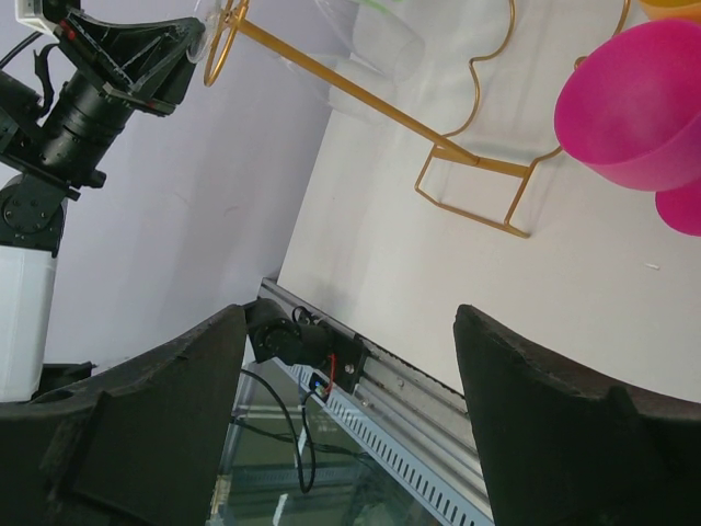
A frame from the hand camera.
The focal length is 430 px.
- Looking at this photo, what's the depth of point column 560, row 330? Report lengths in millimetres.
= 402
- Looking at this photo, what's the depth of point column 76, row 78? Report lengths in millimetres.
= 390
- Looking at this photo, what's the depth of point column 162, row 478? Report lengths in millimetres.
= 83
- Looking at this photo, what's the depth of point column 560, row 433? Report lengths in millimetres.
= 74
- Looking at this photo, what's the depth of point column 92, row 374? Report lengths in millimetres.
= 545
